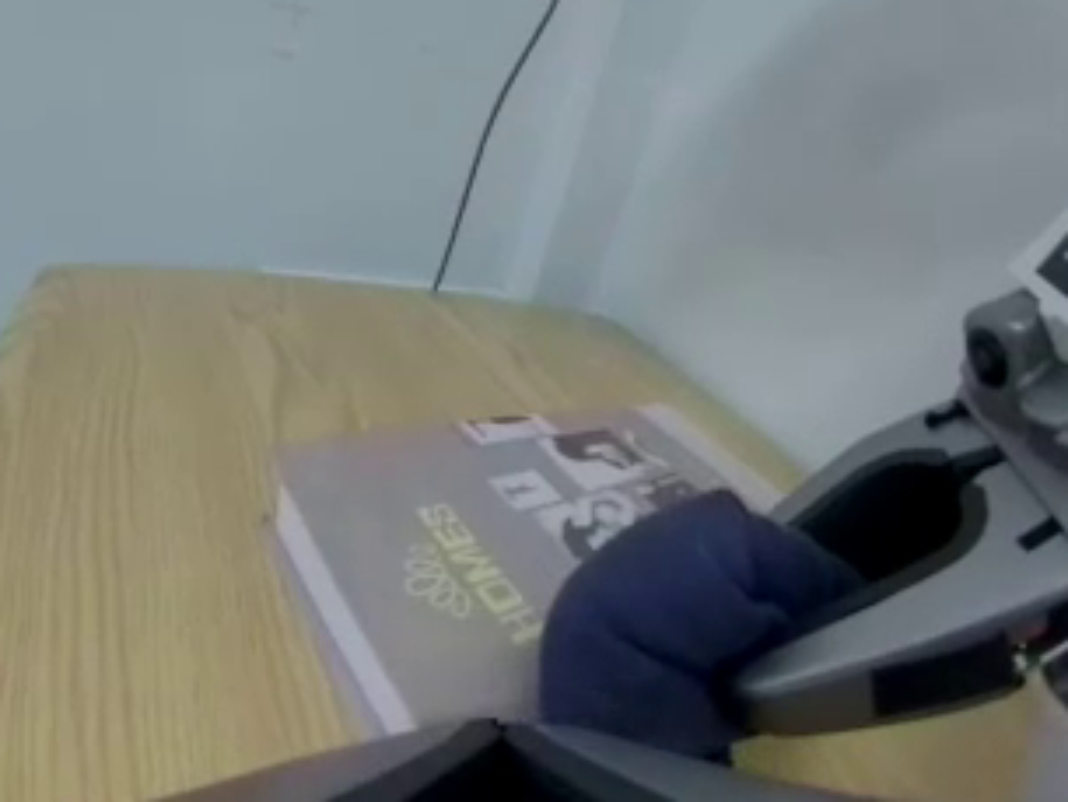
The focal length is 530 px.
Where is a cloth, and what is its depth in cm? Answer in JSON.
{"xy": [677, 618], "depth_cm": 13.2}
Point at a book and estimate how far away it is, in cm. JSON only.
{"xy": [460, 537], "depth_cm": 18.9}
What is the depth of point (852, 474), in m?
0.162
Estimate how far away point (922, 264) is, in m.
0.366
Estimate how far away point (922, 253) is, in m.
0.364
